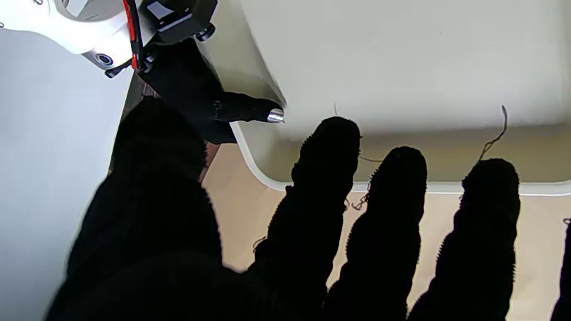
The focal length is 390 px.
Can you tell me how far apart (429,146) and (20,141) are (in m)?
1.119

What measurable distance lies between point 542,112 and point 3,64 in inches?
43.62

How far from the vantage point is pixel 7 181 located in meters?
1.117

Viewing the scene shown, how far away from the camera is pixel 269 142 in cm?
40.2

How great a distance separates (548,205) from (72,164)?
1.256 meters

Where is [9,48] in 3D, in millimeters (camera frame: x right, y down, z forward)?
(-648, -266, 932)

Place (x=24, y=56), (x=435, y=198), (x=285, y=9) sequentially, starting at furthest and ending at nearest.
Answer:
(x=24, y=56) → (x=435, y=198) → (x=285, y=9)

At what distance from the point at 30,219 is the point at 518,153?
4.503 feet

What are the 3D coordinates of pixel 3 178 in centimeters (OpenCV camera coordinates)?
(-76.9, 4.7, 110.2)

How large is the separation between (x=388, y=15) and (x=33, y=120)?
1078mm

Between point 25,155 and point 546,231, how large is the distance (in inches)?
49.78

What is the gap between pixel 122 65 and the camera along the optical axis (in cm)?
32.1

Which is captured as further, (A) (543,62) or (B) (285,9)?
(B) (285,9)

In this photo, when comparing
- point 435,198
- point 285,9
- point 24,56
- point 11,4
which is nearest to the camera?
point 11,4

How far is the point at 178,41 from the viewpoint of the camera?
12.08 inches

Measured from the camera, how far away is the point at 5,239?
1.225 metres

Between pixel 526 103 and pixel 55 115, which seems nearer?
pixel 526 103

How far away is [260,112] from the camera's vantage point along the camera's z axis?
14.27 inches

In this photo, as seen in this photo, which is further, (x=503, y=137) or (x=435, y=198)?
(x=435, y=198)

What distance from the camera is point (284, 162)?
398 mm

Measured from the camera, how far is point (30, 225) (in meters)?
1.261

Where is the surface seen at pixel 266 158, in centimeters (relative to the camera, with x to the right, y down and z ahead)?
(-1.8, -0.3, 39.9)

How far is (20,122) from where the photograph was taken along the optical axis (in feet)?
3.440
